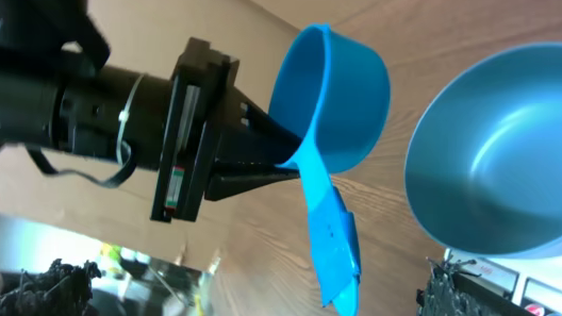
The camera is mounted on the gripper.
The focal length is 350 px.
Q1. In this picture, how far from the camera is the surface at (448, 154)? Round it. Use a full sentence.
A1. Along the camera's viewing axis, the surface at (448, 154) is 14 inches out.

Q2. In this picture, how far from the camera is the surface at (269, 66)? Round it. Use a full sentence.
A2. Along the camera's viewing axis, the surface at (269, 66) is 39 inches out.

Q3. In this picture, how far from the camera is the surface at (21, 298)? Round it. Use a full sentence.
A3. Along the camera's viewing axis, the surface at (21, 298) is 3 inches out.

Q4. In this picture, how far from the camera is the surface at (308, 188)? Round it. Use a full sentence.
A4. Along the camera's viewing axis, the surface at (308, 188) is 6 inches out.

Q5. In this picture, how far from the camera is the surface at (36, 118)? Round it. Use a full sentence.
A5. Along the camera's viewing axis, the surface at (36, 118) is 6 inches out.

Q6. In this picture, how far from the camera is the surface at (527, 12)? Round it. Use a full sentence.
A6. Along the camera's viewing axis, the surface at (527, 12) is 16 inches out.

